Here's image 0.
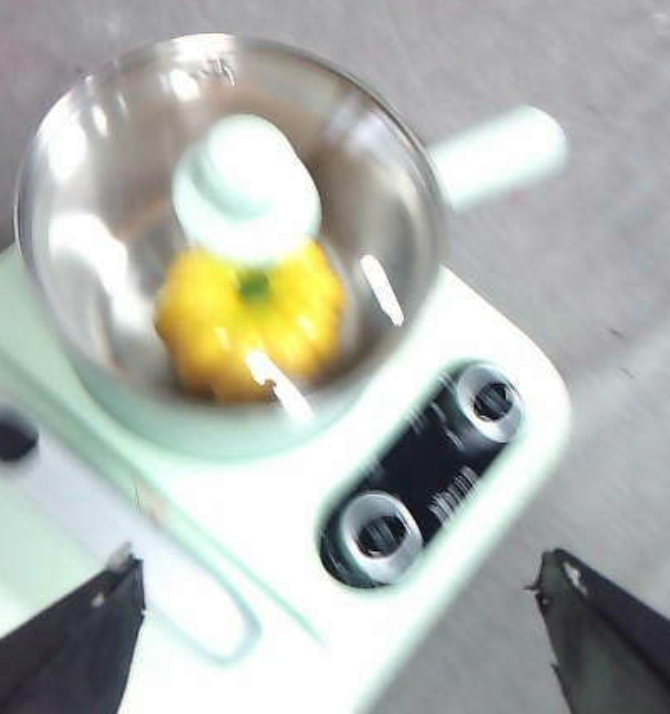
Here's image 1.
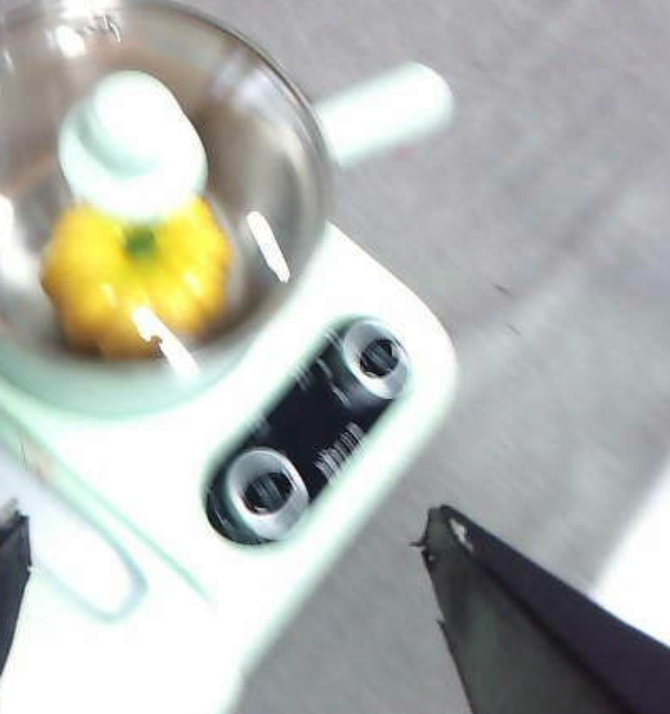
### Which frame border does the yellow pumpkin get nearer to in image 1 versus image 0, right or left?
left

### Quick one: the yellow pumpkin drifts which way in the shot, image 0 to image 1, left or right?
left

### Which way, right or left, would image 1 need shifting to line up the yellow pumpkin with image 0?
right

